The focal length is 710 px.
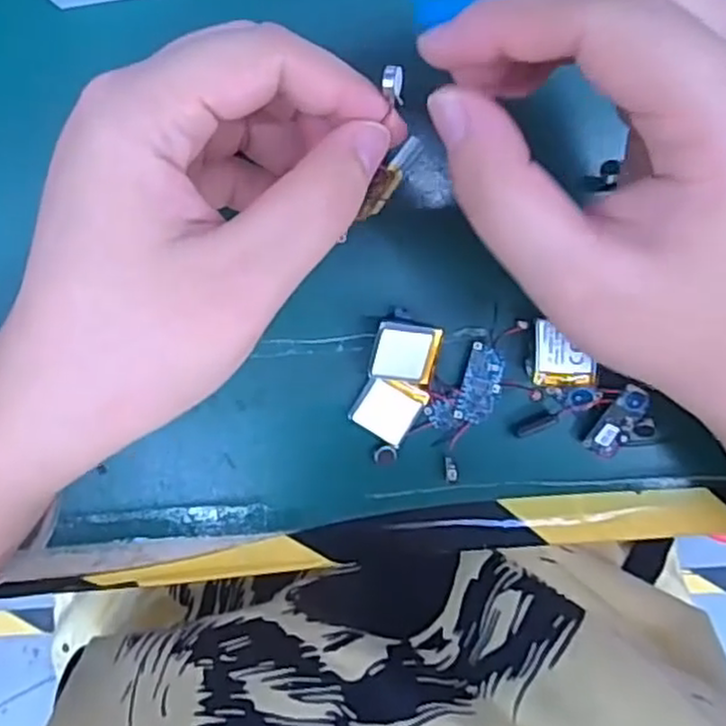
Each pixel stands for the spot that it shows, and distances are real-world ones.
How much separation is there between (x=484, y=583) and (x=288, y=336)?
0.392 ft

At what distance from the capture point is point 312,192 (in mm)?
159

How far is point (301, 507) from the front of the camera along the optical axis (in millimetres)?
274

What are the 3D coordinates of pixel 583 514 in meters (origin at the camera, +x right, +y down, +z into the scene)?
(0.078, 0.052, 0.283)

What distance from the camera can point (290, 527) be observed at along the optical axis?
0.899 ft

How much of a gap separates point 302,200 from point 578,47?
0.067 meters

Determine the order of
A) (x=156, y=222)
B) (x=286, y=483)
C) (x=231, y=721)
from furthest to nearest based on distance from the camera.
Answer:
(x=286, y=483) → (x=231, y=721) → (x=156, y=222)

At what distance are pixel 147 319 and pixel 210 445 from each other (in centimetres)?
11.8

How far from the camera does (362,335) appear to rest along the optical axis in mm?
258

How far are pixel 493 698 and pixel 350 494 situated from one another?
0.078 meters

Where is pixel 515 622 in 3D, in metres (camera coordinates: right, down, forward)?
(0.050, 0.086, 0.270)

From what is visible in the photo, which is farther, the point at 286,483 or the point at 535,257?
the point at 286,483

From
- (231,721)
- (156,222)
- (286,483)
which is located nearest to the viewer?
(156,222)

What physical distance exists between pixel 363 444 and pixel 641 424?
0.100m

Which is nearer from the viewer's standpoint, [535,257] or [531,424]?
[535,257]

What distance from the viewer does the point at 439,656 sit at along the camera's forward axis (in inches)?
11.14

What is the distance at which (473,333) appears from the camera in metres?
0.261

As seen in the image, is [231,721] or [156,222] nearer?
[156,222]

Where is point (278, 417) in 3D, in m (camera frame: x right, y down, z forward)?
(-0.033, 0.018, 0.266)

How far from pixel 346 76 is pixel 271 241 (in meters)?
0.048

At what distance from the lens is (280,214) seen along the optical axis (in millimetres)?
156

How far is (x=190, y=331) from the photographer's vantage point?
156 mm

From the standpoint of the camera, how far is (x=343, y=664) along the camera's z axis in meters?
0.267
